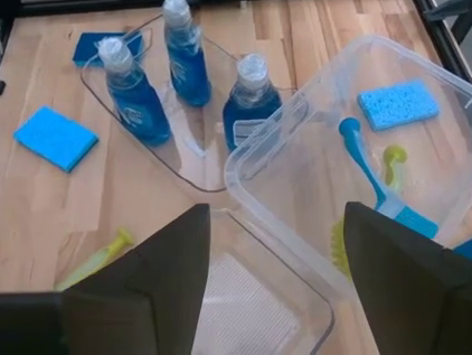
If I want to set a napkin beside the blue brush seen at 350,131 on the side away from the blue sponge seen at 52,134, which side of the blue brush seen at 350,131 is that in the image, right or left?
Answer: right
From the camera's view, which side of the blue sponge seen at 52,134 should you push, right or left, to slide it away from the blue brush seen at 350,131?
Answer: right
